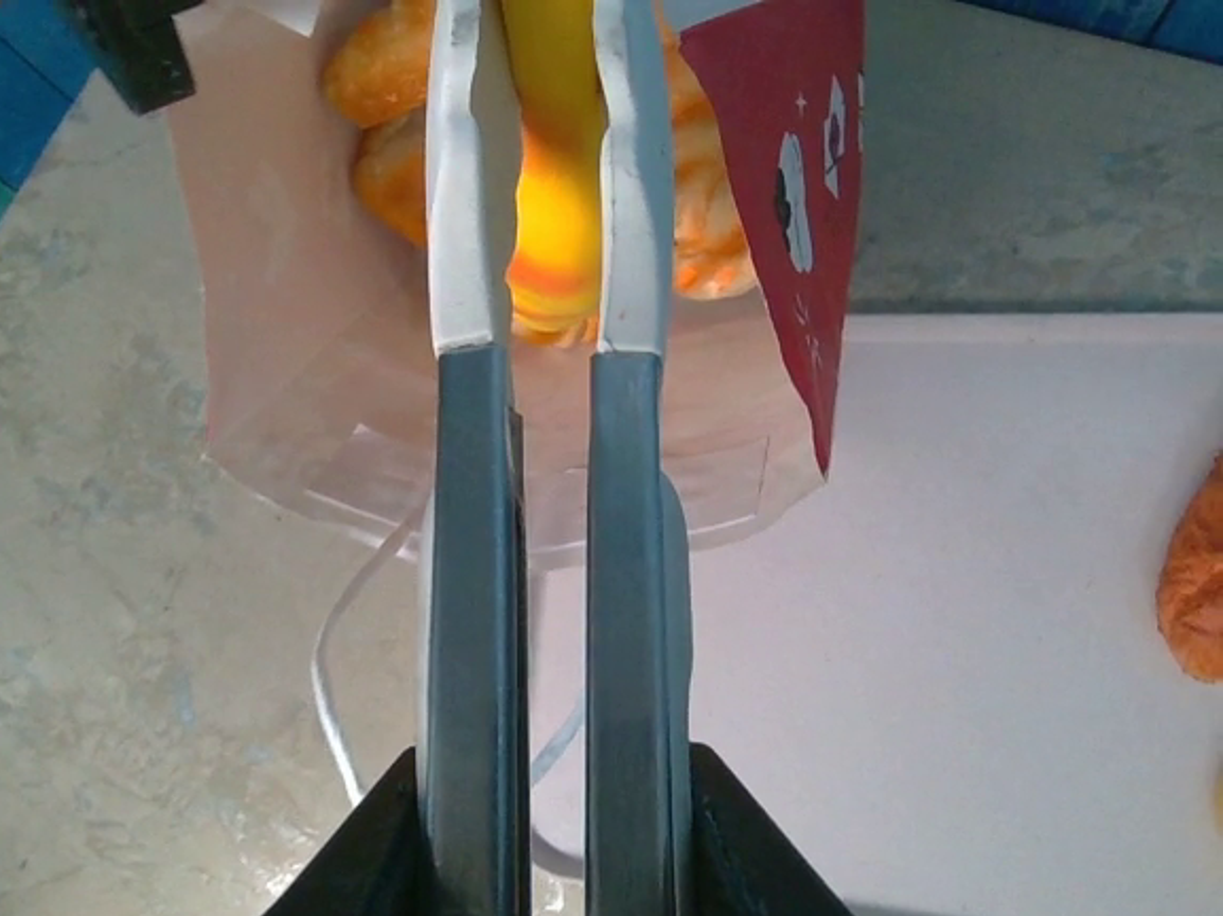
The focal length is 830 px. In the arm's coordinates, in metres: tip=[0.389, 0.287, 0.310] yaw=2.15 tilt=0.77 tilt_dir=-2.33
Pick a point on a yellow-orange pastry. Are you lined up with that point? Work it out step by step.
Yellow-orange pastry: pixel (550, 234)
Spot straight below the gripper: (557, 787)
Offset right in the picture ≈ -0.007 m
Offset up in the picture ≈ 0.090 m
Picture right, in the arm's axes = (cos(yaw), sin(yaw)) = (cos(2.15), sin(2.15)) = (-0.547, 0.837)
Picture up, in the arm's axes = (-sin(yaw), cos(yaw)) = (-0.837, -0.547)
Move = offset right × picture right + offset up × picture up = -0.007 × (-0.547, 0.837) + 0.090 × (-0.837, -0.547) = (-0.072, -0.055) m
New position = tip + move = (0.389, 0.287) + (-0.072, -0.055) = (0.317, 0.232) m
Length of the move = √((-0.072)² + (-0.055)²) = 0.091 m
Lined up (within 0.02 m)? 0.091 ≥ 0.02, so no
